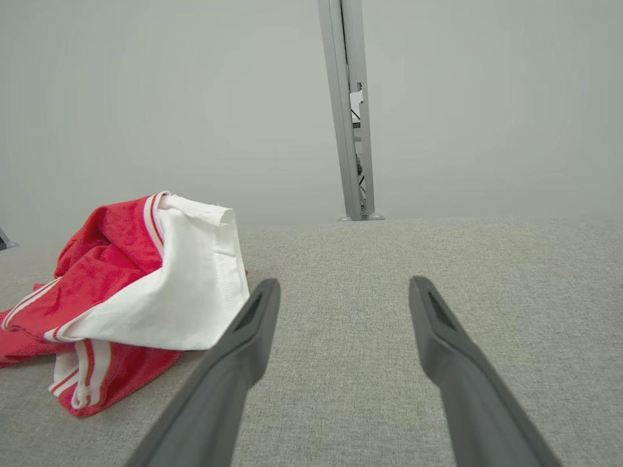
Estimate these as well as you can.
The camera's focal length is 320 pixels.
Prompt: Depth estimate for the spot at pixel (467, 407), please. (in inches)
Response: 2.4 inches

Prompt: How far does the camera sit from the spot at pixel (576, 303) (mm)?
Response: 220 millimeters

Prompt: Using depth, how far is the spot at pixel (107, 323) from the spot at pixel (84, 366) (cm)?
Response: 3.0 centimeters

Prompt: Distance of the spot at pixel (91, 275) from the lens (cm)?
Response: 22.8 centimeters

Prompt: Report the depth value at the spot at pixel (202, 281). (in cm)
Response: 24.9 centimeters

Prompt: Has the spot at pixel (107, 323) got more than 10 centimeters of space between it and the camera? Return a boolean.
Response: true

